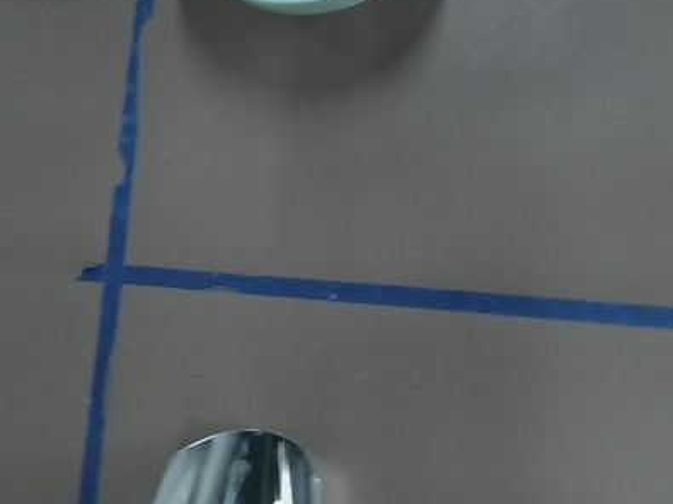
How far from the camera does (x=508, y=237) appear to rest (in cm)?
36.2

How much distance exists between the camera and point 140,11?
0.412m

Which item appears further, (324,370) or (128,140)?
(128,140)

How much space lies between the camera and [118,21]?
0.414 metres

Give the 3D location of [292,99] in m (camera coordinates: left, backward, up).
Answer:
(0.022, -0.390, 0.075)

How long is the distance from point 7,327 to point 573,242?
28.5cm

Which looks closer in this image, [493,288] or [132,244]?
[493,288]

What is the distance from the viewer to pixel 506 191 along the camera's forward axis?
1.195ft

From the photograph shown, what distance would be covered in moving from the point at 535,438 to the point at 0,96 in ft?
1.056

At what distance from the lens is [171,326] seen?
1.290ft

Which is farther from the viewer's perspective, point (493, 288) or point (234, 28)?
point (234, 28)

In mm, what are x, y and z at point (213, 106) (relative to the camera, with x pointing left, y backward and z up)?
(61, -399, 73)

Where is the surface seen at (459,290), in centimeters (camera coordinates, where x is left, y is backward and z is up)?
(-5.7, -36.5, -1.8)

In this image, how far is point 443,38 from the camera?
0.377 meters

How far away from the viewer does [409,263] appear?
0.371 metres

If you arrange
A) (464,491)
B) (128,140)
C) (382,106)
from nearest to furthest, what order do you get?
(464,491) → (382,106) → (128,140)

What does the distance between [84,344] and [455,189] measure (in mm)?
200

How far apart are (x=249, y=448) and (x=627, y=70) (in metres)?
0.248

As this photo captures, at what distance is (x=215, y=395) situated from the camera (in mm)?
385

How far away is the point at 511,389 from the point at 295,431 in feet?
0.340

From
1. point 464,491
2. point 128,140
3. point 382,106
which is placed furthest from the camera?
point 128,140

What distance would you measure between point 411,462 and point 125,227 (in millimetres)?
183

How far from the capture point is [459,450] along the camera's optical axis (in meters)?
0.358
